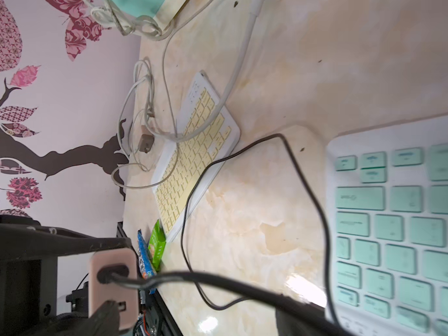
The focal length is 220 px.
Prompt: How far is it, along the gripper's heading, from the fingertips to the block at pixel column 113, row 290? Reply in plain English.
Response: The forward offset of the block at pixel column 113, row 290 from the gripper's fingertips along the approach axis is 0.022 metres.

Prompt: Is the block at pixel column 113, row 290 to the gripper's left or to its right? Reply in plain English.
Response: Relative to the end effector, the block at pixel column 113, row 290 falls on the left.

